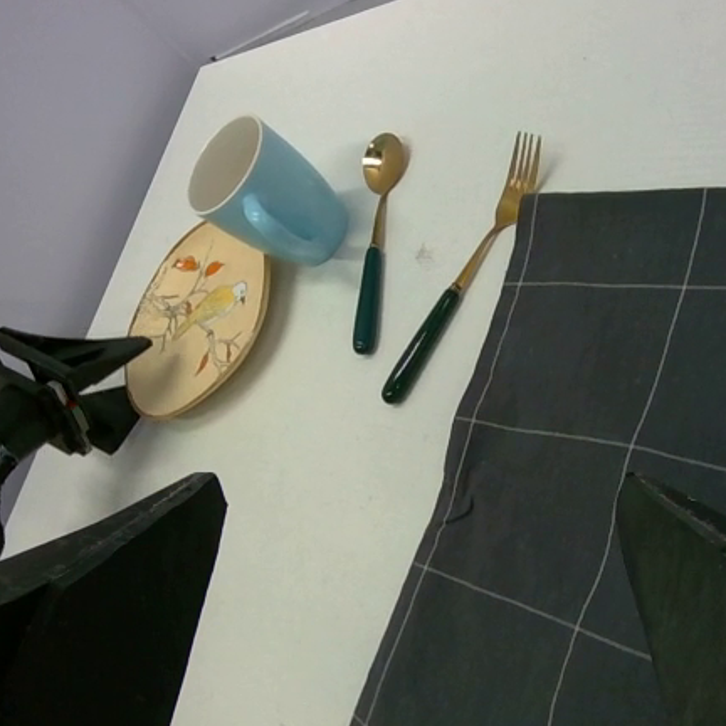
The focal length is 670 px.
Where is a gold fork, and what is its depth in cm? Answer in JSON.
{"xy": [520, 182], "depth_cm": 42.4}
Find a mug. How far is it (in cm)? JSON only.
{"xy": [256, 187], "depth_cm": 44.3}
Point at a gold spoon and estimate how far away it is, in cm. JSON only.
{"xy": [385, 153], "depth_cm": 49.8}
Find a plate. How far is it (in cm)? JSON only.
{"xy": [204, 303], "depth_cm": 60.4}
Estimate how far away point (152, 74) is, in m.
0.811
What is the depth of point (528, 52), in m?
0.466
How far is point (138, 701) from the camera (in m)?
0.106
